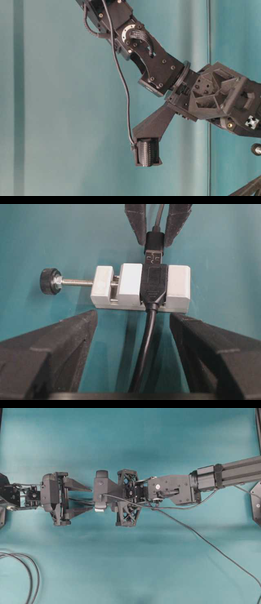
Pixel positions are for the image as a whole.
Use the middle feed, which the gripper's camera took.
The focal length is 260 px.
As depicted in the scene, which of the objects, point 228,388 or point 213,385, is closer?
point 228,388

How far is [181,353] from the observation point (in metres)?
0.14

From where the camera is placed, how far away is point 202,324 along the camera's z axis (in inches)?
5.13

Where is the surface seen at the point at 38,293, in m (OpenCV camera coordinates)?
(-0.068, -0.006, 0.201)

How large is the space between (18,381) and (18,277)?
0.14 meters

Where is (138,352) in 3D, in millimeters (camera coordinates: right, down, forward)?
(8, 34, 171)

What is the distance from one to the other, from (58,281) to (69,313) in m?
0.03

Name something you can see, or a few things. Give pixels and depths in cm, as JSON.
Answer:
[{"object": "female connector", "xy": [154, 283], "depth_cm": 17.0}]

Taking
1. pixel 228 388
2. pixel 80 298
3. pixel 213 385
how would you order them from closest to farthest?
pixel 228 388 → pixel 213 385 → pixel 80 298

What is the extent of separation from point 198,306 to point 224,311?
0.058 ft

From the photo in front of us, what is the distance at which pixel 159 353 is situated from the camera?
169 millimetres

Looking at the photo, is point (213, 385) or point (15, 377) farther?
point (213, 385)

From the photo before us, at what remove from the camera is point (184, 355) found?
0.14 meters

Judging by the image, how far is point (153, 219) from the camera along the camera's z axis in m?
0.23

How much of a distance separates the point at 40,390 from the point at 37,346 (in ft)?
0.05

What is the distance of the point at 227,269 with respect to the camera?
196 mm

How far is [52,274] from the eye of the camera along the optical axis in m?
0.18

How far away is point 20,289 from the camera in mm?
204
